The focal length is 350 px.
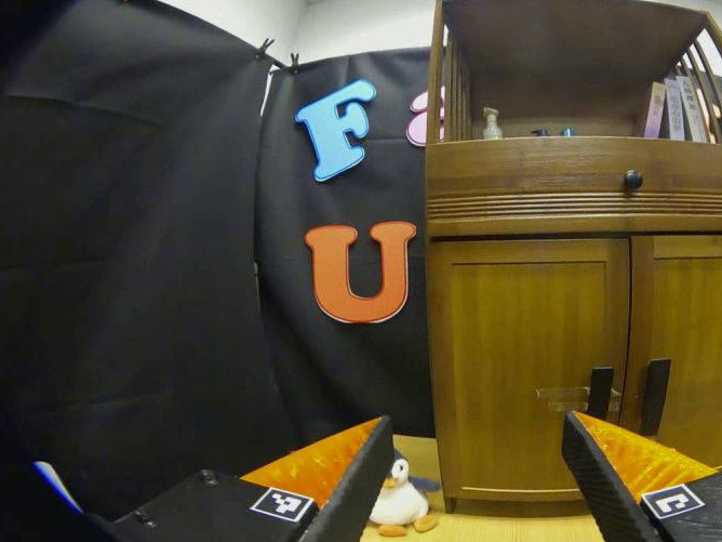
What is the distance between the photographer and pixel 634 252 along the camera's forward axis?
32.0 cm

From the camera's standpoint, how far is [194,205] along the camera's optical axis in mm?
770

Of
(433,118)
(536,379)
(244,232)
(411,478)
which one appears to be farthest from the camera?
(244,232)

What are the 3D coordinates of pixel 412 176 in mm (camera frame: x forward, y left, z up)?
(881, -125, 282)

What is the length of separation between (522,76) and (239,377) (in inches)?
44.12

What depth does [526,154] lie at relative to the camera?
379mm

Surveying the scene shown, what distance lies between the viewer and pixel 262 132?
0.98 metres

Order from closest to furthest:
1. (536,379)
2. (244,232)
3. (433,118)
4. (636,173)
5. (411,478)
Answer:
(636,173) → (536,379) → (433,118) → (411,478) → (244,232)

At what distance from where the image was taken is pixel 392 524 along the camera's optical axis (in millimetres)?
462

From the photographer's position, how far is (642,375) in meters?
0.32

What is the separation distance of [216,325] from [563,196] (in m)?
0.80

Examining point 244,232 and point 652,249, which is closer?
point 652,249

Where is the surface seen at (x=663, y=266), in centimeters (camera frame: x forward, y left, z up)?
(30.2, -36.2, 0.5)

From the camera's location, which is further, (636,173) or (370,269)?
(370,269)

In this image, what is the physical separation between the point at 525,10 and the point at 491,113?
299 millimetres

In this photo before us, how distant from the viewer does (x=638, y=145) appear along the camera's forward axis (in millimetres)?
306

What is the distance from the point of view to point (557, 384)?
1.239 ft

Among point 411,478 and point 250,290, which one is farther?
point 250,290

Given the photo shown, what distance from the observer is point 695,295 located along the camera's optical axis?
0.28m

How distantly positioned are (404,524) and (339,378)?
0.52m

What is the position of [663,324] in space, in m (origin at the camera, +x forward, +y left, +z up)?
(0.305, -0.369, -0.082)

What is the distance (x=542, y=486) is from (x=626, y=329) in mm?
327

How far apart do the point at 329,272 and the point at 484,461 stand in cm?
65.9
